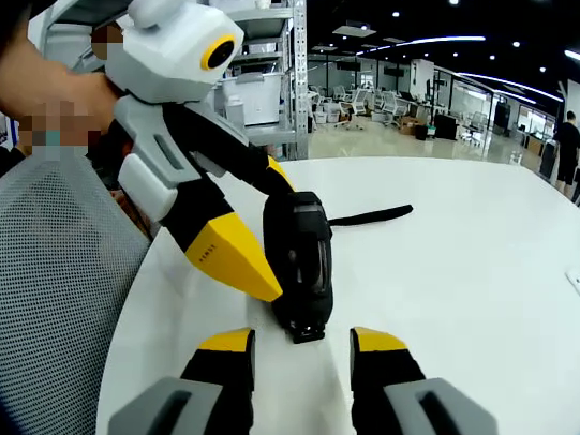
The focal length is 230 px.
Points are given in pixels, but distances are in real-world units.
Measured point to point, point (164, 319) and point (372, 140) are 160.7 in apart.
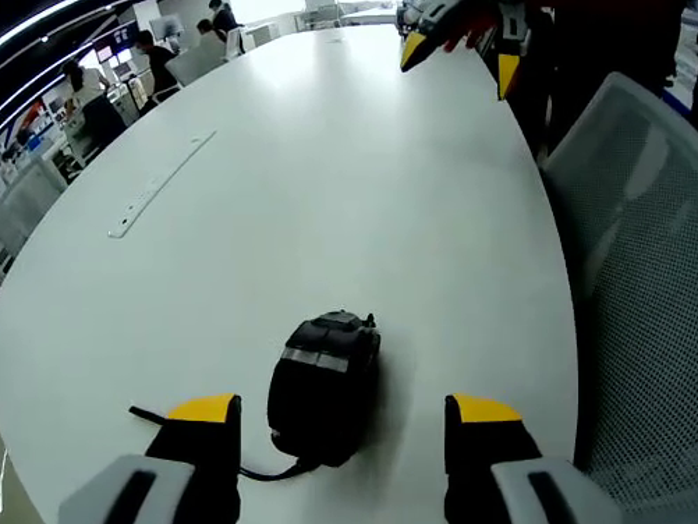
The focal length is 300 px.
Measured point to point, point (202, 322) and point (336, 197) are 7.8 in apart.
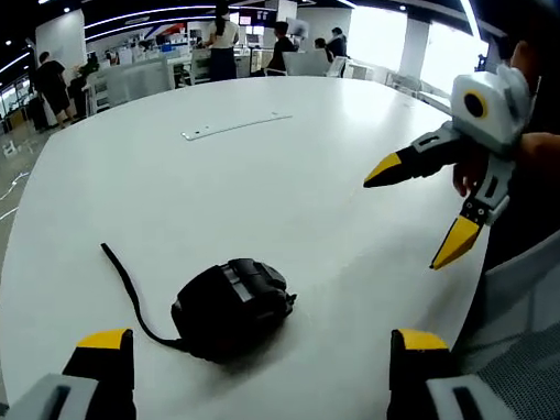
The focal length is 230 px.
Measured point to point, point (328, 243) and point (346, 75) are 211.4 in apart.
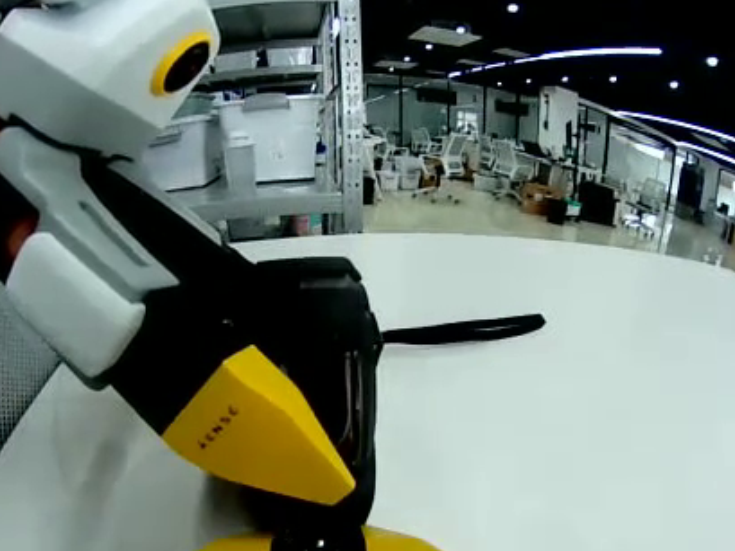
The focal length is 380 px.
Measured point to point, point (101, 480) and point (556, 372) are 10.8 in apart.
